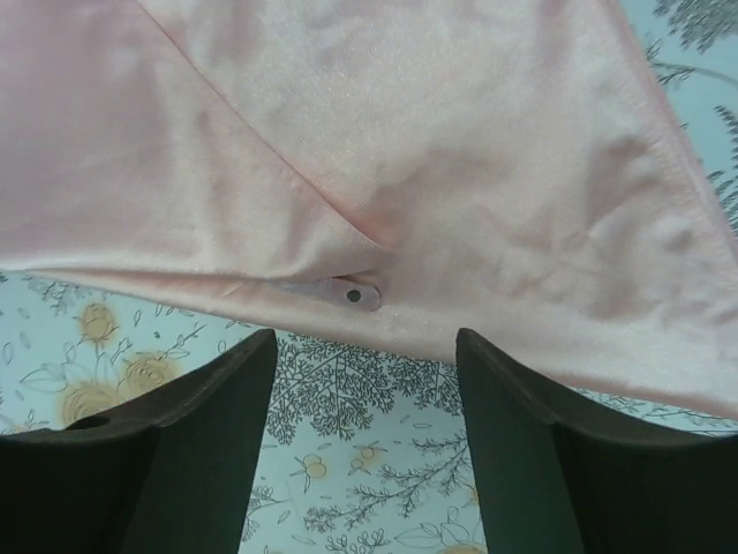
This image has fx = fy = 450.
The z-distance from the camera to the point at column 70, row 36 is 19.1 cm.
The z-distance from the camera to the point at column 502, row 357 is 11.6 cm.
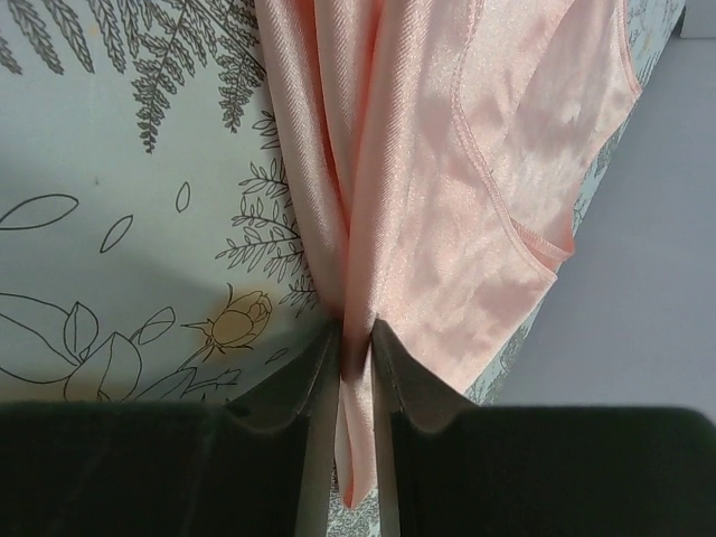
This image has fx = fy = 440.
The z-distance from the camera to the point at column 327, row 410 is 9.5 cm.
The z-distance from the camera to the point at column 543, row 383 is 41.8 cm.
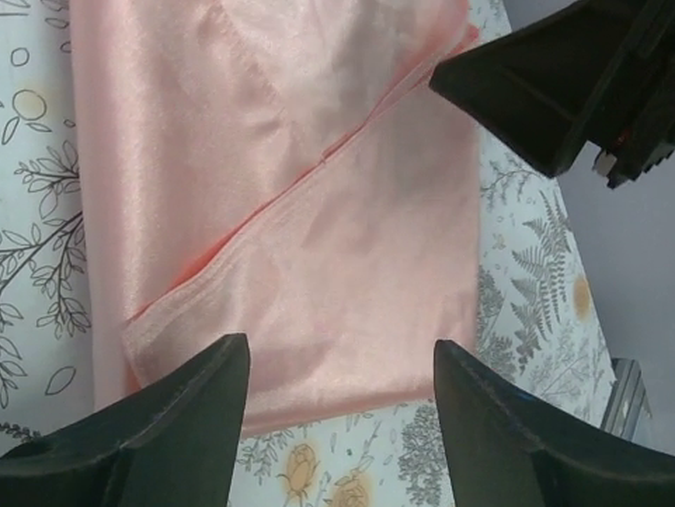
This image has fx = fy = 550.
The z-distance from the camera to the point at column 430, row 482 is 30.0 cm.
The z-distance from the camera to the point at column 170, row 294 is 17.2 cm.
